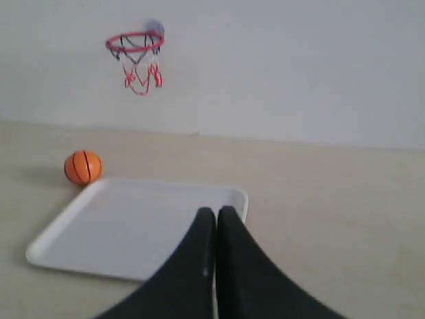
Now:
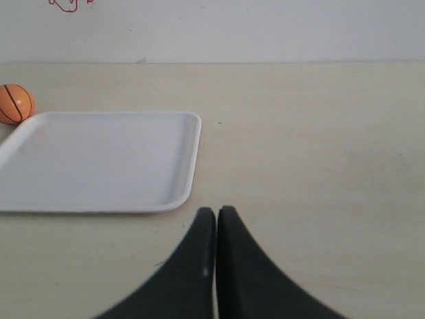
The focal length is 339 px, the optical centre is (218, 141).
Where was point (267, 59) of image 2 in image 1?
[313, 140]
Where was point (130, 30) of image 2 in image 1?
[188, 107]
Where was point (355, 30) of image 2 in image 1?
[401, 121]
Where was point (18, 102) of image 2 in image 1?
[90, 166]
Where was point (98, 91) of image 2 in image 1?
[155, 160]
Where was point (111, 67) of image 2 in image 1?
[168, 138]
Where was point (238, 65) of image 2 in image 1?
[284, 144]
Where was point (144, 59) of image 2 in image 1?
[198, 132]
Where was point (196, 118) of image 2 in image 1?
[243, 195]
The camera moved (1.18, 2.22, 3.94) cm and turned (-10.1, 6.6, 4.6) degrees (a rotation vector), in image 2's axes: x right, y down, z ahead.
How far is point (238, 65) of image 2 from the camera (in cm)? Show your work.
In image 1: (284, 144)
Lens distortion: small
Corrected for the turn = (284, 144) rotated by (10.1, -6.6, -4.6) degrees = (242, 80)
Disparity in y = 80 − 65 = 15 px
Pixels from centre = 80 − 141 = -61 px
Depth = (focal length × move down − pixels from centre × move ahead) ÷ disparity = (339 × 2.22 − (-61) × 3.94) ÷ 15 = (752.58 − (-240.34)) ÷ 15 = 992.92 ÷ 15 = 66.2 cm
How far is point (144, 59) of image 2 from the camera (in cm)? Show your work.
In image 1: (198, 132)
Lens distortion: small
Corrected for the turn = (198, 132) rotated by (10.1, -6.6, -4.6) degrees = (154, 74)
Disparity in y = 74 − 59 = 15 px
Pixels from centre = 74 − 141 = -67 px
Depth = (focal length × move down − pixels from centre × move ahead) ÷ disparity = (339 × 2.22 − (-67) × 3.94) ÷ 15 = (752.58 − (-263.98)) ÷ 15 = 1016.56 ÷ 15 = 67.8 cm
